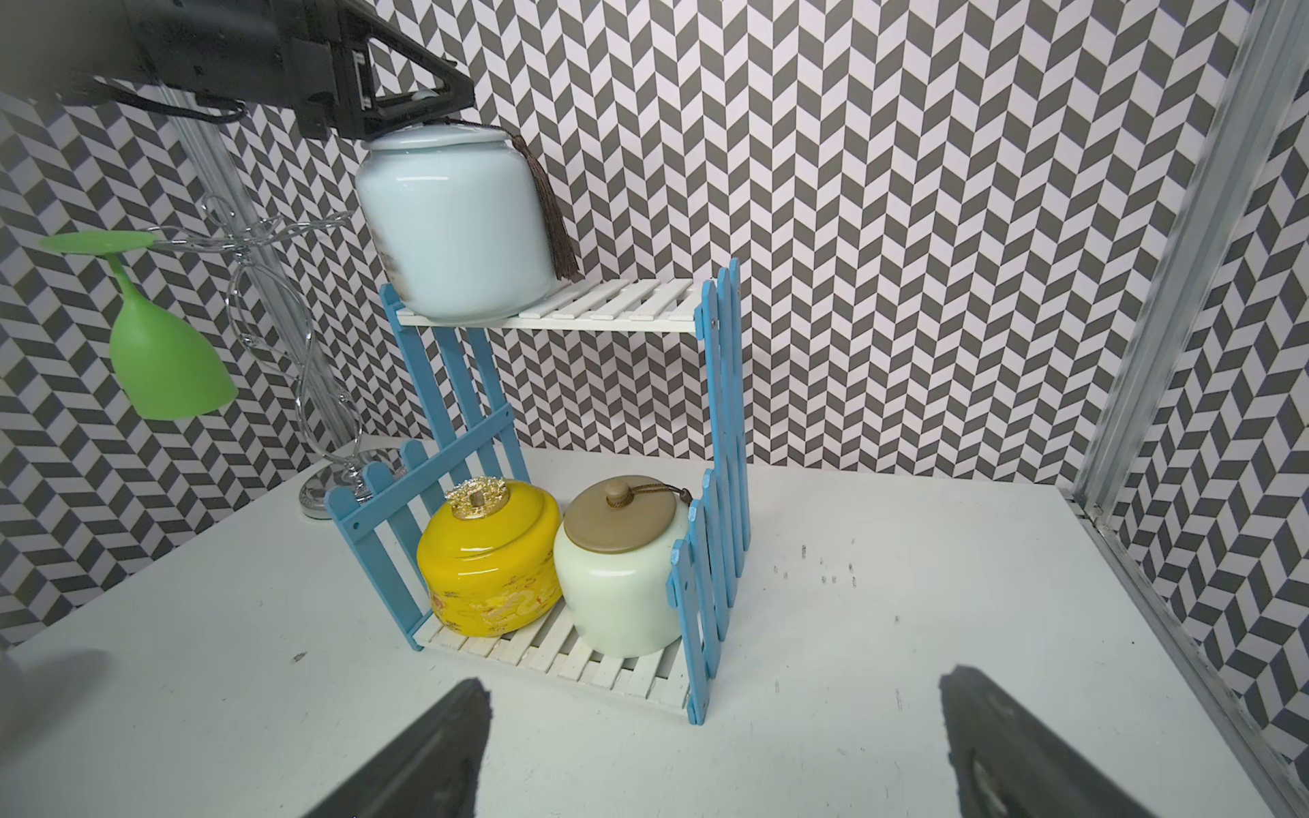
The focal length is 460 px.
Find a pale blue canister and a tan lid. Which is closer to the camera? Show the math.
Pale blue canister: at (443, 183), depth ≈ 31.1 cm
Tan lid: at (615, 518), depth ≈ 38.1 cm
Comparison: 31.1 < 38.1
Closer: pale blue canister
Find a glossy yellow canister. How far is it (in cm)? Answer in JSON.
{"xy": [488, 538], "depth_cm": 39.4}
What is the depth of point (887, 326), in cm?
54.5
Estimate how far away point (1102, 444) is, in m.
0.538
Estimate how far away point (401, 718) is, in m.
0.373
